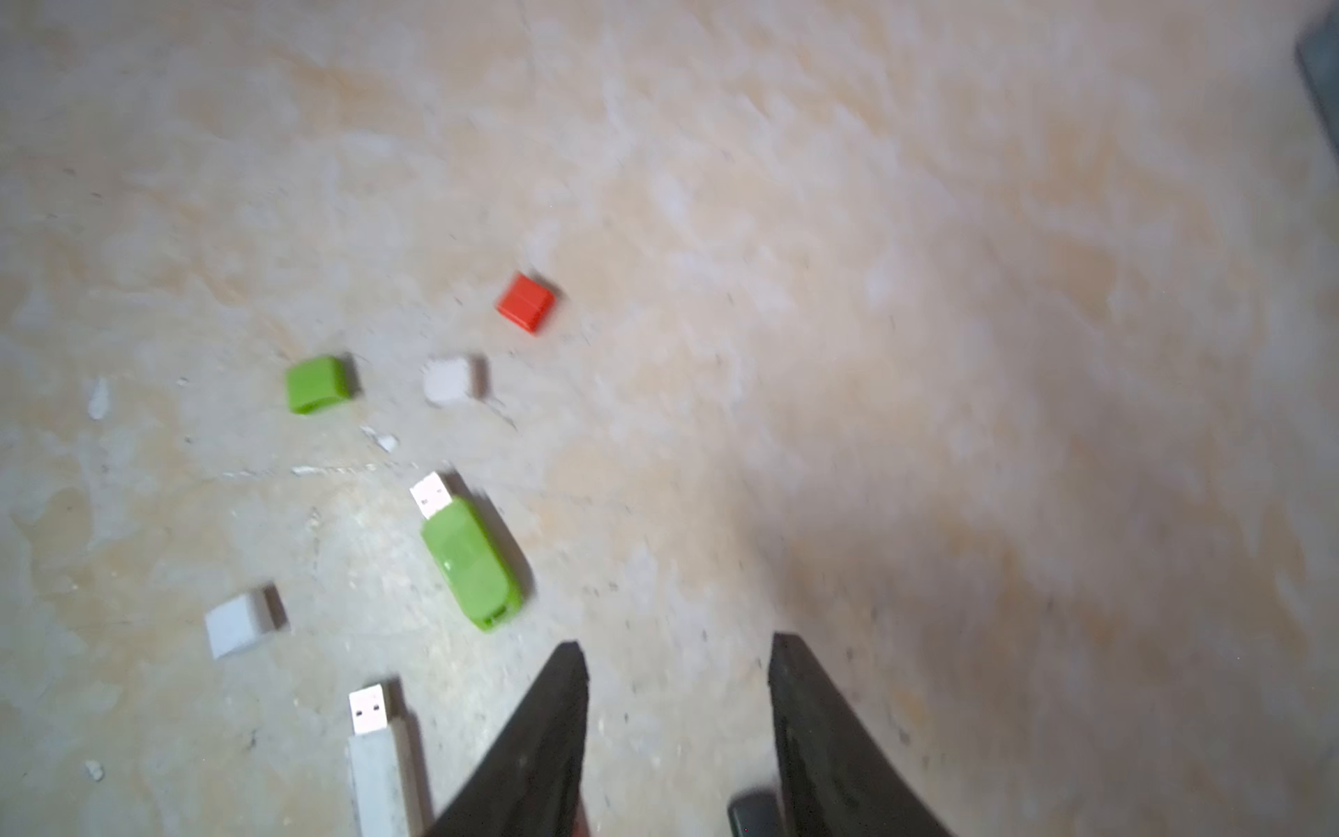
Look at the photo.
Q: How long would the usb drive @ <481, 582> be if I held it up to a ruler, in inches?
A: Around 2.2 in long.
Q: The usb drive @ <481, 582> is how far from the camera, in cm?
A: I'd say 16.3 cm.
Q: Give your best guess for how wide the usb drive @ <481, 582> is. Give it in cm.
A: 2.0 cm wide.
